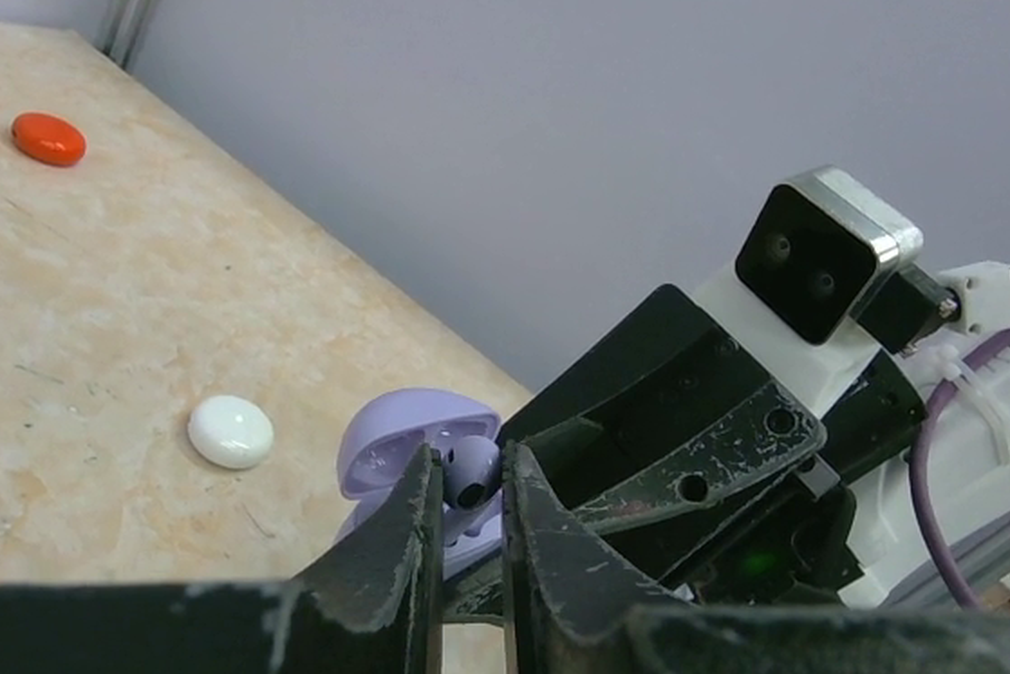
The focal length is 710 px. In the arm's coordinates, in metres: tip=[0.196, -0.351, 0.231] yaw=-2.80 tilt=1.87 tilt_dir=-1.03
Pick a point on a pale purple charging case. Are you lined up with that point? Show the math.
Pale purple charging case: pixel (403, 420)
Spot straight below the gripper: (476, 462)
Offset right in the picture: about -0.015 m
Offset up in the picture: about 0.012 m
Picture right, in the arm's axes = (cos(yaw), sin(yaw)) = (cos(-2.80), sin(-2.80)) = (-0.942, -0.335)
Picture up, in the arm's axes = (-sin(yaw), cos(yaw)) = (0.335, -0.942)
Move = offset right * picture right + offset up * picture up = -0.015 * (-0.942, -0.335) + 0.012 * (0.335, -0.942) = (0.018, -0.006) m
New position = tip + move = (0.196, -0.351) + (0.018, -0.006) = (0.214, -0.357) m
Distance to move = sqrt(0.018^2 + (-0.006)^2) = 0.019 m
Lined up (within 0.02 m)? 0.019 < 0.02, so yes
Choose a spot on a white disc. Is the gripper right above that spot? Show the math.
White disc: pixel (232, 432)
Spot straight below the gripper: (476, 462)
Offset right in the picture: about -0.050 m
Offset up in the picture: about 0.211 m
Picture right, in the arm's axes = (cos(yaw), sin(yaw)) = (cos(-2.80), sin(-2.80)) = (-0.942, -0.335)
Picture up, in the arm's axes = (-sin(yaw), cos(yaw)) = (0.335, -0.942)
Move = offset right * picture right + offset up * picture up = -0.050 * (-0.942, -0.335) + 0.211 * (0.335, -0.942) = (0.118, -0.182) m
New position = tip + move = (0.196, -0.351) + (0.118, -0.182) = (0.314, -0.533) m
Distance to move = sqrt(0.118^2 + (-0.182)^2) = 0.217 m
Lined up (within 0.02 m)? 0.217 >= 0.02, so no
